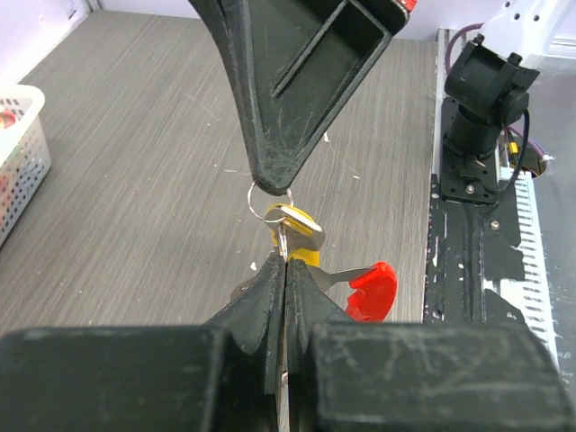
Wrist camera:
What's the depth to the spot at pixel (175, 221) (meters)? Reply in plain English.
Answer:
In this image, the depth of the spot at pixel (175, 221) is roughly 0.491 m.
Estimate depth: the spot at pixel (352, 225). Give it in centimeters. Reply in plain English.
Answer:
From where the picture was taken, the spot at pixel (352, 225) is about 47.5 cm away.
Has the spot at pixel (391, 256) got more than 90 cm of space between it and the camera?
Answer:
No
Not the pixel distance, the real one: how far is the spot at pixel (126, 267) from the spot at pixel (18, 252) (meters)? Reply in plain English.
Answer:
Between the spot at pixel (126, 267) and the spot at pixel (18, 252), the distance is 0.143 m.
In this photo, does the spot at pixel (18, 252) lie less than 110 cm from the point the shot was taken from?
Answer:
Yes
